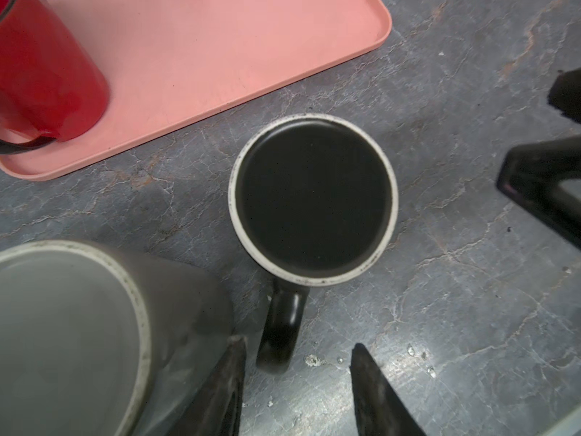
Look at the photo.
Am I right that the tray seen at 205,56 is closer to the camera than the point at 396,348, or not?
Nope
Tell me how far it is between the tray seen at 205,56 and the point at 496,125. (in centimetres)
30.2 centimetres
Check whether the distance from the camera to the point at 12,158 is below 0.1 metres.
Nope
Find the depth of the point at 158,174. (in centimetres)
21.5 centimetres
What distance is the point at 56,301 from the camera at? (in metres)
0.082 metres
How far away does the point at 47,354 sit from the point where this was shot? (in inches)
3.1 inches
